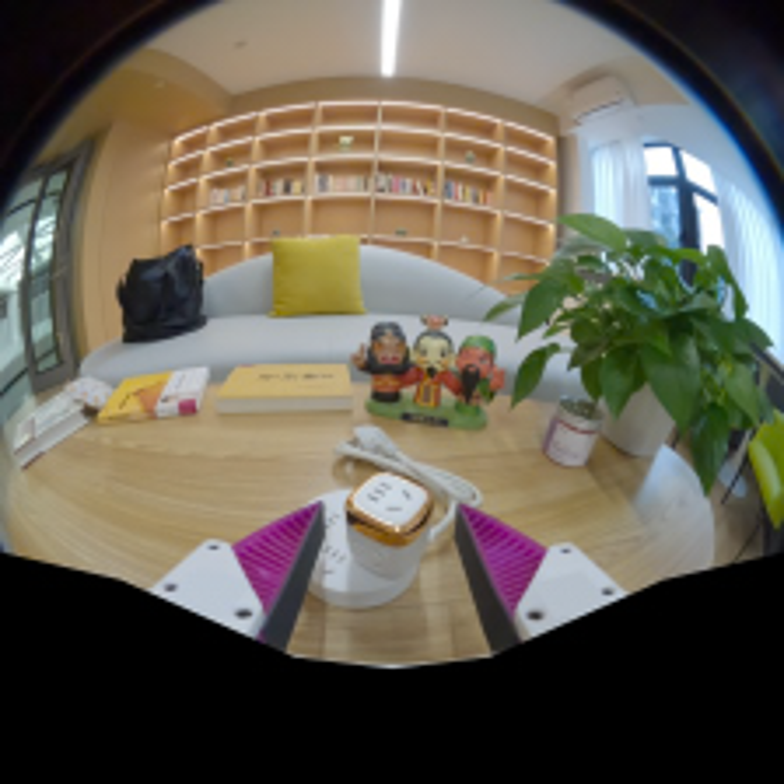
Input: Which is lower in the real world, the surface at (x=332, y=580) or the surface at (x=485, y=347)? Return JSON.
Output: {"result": "surface at (x=332, y=580)"}
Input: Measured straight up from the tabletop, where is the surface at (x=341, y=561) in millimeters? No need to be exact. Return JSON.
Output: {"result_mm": 30}
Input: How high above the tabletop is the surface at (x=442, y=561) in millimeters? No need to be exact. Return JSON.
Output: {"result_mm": 0}
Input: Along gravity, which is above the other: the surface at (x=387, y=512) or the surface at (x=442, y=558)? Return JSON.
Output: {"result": "surface at (x=387, y=512)"}
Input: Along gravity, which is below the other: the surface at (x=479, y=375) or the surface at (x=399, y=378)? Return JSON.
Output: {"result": "surface at (x=399, y=378)"}
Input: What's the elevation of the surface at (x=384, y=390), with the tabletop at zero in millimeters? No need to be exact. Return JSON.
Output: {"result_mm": 32}
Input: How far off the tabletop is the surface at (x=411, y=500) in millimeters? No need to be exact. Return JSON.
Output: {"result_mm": 89}
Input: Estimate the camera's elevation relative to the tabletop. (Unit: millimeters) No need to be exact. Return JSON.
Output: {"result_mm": 217}
